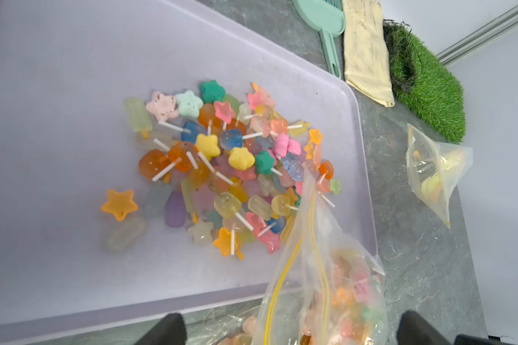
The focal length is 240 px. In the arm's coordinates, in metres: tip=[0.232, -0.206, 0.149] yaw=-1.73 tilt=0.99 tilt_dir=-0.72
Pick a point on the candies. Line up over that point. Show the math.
Candies: at (221, 163)
Spot straight below the gripper: (184, 302)
Error right in the picture ≈ 0.012 m
Error up in the picture ≈ 0.105 m
Picture right, in the arm's axes = (cos(yaw), sin(yaw)) = (cos(-1.73), sin(-1.73)) = (-0.159, -0.987)
Picture up, in the arm's axes = (-sin(yaw), cos(yaw)) = (0.987, -0.159)
Move = error right × picture right + error up × picture up = 0.012 × (-0.159, -0.987) + 0.105 × (0.987, -0.159) = (0.102, -0.029) m
Goal = tip + move = (0.232, -0.206) + (0.102, -0.029) = (0.334, -0.235) m
Distance to move = √(0.102² + (-0.029)²) = 0.106 m
Lined up already (within 0.02 m)? 0.106 ≥ 0.02, so no
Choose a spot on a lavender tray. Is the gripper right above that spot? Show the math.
Lavender tray: at (49, 125)
Spot straight below the gripper: (184, 302)
Error right in the picture ≈ -0.101 m
Error up in the picture ≈ 0.108 m
Picture right, in the arm's axes = (cos(yaw), sin(yaw)) = (cos(-1.73), sin(-1.73)) = (-0.159, -0.987)
Picture up, in the arm's axes = (-sin(yaw), cos(yaw)) = (0.987, -0.159)
Move = error right × picture right + error up × picture up = -0.101 × (-0.159, -0.987) + 0.108 × (0.987, -0.159) = (0.123, 0.083) m
Goal = tip + move = (0.232, -0.206) + (0.123, 0.083) = (0.355, -0.123) m
Distance to move = √(0.123² + 0.083²) = 0.148 m
Lined up (within 0.02 m)? 0.148 ≥ 0.02, so no
